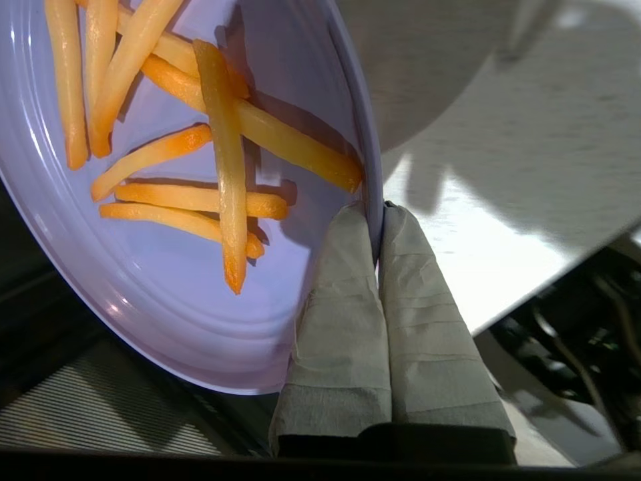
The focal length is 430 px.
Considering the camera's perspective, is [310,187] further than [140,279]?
No

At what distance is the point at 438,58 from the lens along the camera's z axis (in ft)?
0.590

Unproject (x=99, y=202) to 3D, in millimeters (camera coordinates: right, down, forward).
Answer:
(-101, -17, 199)

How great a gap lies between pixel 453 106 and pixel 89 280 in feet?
0.612

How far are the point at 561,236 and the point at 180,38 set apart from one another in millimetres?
175

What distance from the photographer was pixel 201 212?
16.8cm

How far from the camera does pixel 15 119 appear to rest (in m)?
0.190

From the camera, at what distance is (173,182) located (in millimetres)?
175

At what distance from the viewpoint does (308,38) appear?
124 mm

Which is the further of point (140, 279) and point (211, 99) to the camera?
point (140, 279)

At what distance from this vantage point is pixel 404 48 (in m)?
0.184

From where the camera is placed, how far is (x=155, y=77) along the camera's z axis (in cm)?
15.1

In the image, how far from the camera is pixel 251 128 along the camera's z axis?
0.133 metres

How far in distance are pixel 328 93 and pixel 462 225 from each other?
113 mm

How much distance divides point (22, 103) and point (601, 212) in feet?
0.828

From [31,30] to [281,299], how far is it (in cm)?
15.0

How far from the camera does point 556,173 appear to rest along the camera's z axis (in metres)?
0.179

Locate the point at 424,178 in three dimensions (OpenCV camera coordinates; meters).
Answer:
(0.051, -0.030, 0.209)

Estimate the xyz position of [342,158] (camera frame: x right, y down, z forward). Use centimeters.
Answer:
(0.6, -2.4, 12.7)

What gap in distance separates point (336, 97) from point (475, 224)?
0.113 meters
